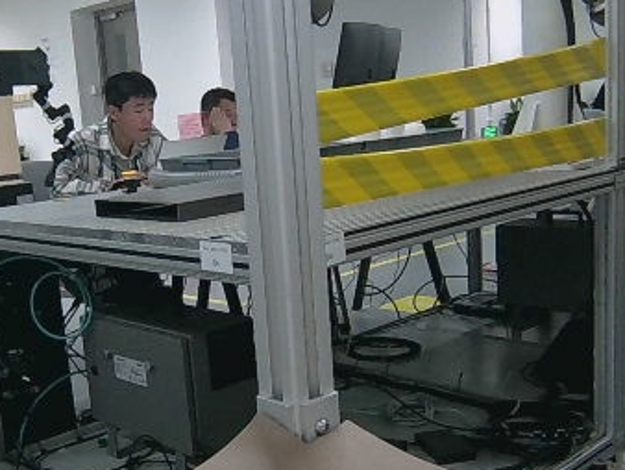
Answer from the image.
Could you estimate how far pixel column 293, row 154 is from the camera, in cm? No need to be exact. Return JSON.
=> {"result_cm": 44}
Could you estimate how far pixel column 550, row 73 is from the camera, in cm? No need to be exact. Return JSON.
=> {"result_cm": 196}
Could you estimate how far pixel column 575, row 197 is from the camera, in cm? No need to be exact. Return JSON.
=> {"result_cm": 202}
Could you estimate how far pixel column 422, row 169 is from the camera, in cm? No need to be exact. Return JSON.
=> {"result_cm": 165}
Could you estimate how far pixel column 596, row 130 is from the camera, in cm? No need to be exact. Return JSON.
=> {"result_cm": 213}
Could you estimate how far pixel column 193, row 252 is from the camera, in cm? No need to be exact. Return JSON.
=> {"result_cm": 146}
